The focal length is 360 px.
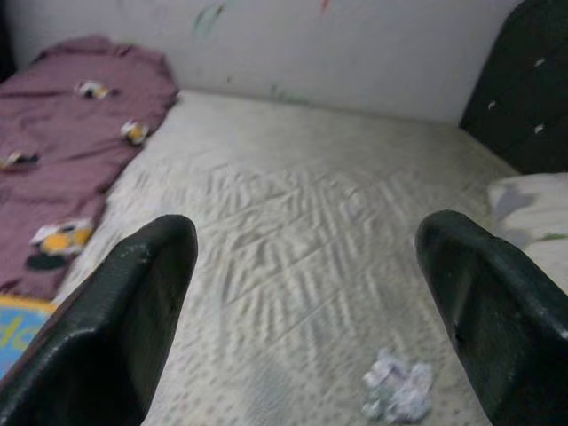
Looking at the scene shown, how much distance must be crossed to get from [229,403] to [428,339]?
318 millimetres

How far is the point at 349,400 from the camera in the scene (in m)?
0.460

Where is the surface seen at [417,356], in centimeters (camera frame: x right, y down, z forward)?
(19.4, 21.0, 53.3)

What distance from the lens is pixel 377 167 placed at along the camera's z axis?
3.526 ft

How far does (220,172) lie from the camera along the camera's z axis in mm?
899

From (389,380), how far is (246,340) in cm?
19.9

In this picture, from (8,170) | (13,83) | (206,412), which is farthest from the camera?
(13,83)

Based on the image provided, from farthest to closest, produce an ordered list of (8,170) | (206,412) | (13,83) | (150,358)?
(13,83), (8,170), (206,412), (150,358)

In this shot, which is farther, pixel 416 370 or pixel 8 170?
pixel 8 170

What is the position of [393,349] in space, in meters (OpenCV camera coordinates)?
(0.160, 0.201, 0.537)

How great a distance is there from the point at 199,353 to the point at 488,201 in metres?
0.888

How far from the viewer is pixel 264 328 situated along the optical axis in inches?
21.02

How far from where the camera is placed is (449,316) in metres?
0.086

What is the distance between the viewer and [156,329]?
7.5 centimetres

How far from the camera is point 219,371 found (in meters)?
0.468

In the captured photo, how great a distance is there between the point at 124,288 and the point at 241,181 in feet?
2.719

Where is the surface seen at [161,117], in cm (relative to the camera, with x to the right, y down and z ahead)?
(-38.1, -29.7, 110.1)

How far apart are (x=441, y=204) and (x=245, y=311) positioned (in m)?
0.637

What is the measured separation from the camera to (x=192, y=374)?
46.0 centimetres

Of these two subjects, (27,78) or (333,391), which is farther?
(27,78)

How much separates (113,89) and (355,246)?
0.919 metres

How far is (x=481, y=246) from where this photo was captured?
0.242 ft

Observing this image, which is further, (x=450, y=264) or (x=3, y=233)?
(x=3, y=233)
